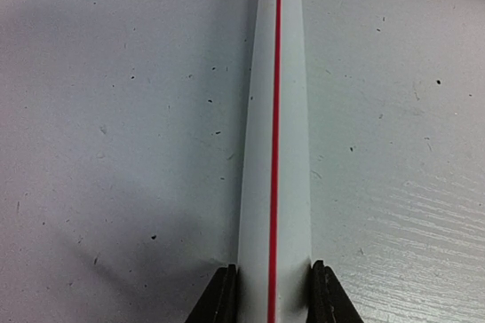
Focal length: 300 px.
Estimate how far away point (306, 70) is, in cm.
14.9
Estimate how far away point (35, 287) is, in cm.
9.2
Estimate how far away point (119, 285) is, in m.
0.10
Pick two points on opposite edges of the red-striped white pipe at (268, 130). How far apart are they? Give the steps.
Real size ≈ 2.6 cm
Edge pixels: (247, 130), (307, 131)
Apparent size = √((307 − 247)² + (131 − 130)²) = 60 px
